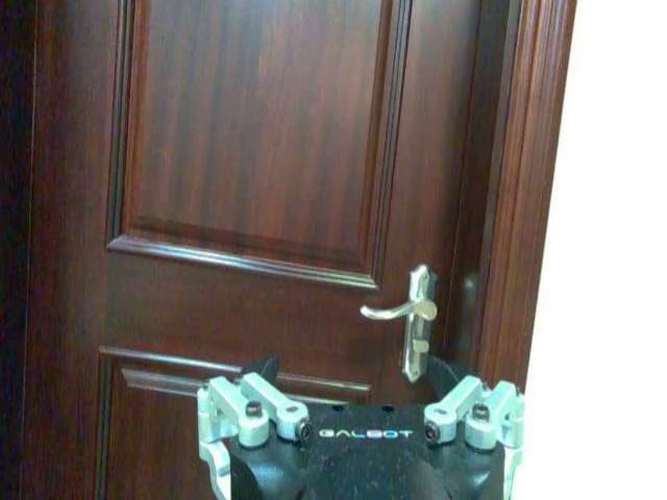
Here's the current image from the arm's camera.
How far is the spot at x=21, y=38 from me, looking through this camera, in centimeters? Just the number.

49.3

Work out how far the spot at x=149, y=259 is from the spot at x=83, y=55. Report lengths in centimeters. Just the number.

25.4

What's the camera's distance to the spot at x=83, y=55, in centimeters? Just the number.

52.1

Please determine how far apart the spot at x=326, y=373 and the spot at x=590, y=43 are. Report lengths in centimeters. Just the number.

52.5

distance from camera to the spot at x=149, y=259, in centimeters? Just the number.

54.4

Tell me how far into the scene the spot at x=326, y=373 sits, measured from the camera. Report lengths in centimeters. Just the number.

56.8

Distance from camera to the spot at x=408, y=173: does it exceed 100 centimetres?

Nope.

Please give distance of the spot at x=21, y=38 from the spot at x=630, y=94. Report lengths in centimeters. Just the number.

86.3

